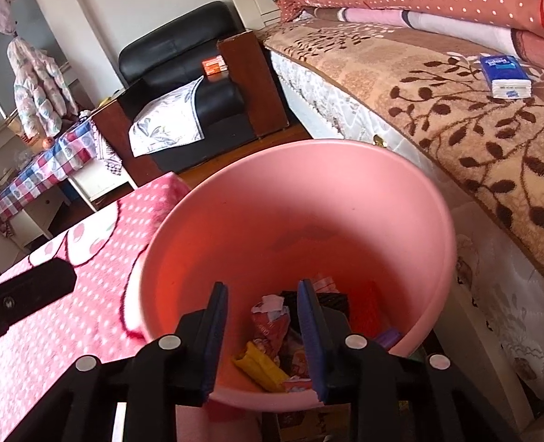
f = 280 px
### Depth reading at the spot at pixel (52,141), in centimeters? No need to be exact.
126 cm

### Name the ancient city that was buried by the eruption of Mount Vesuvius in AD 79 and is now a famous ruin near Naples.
That city is Pompeii.

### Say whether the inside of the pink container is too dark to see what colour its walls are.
No, it's lit well enough to see that its walls are pink.

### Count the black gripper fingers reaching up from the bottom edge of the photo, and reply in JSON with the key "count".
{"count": 2}

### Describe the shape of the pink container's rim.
The rim is round, looking like an oval from this angle.

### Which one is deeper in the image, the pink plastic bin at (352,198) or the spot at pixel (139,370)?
the pink plastic bin at (352,198)

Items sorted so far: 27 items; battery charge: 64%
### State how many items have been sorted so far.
27 items have been sorted so far.

